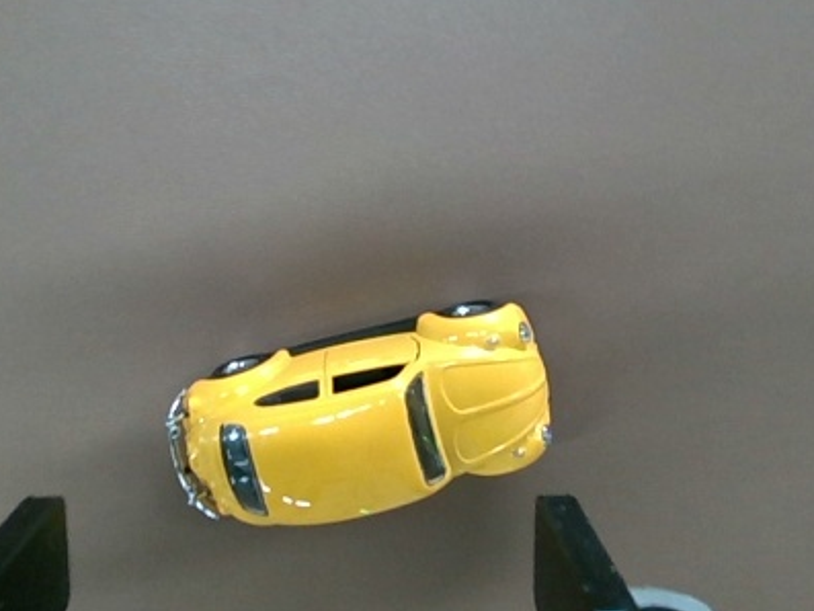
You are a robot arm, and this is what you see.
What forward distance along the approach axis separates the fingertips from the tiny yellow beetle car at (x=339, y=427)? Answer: 43 millimeters.
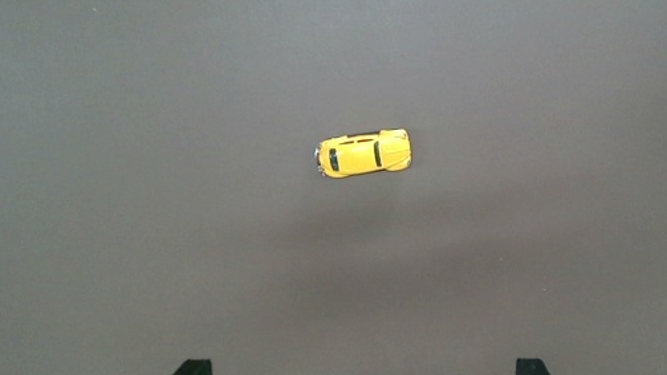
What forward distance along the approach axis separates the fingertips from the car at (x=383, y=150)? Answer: 426 millimeters.
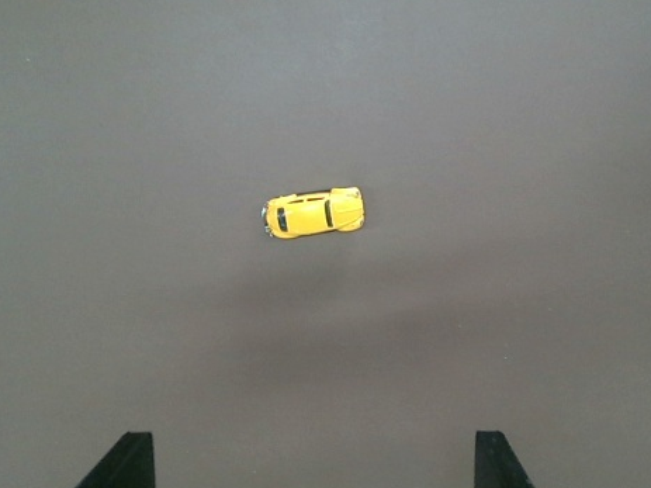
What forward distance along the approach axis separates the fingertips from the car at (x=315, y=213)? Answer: 420 millimeters.
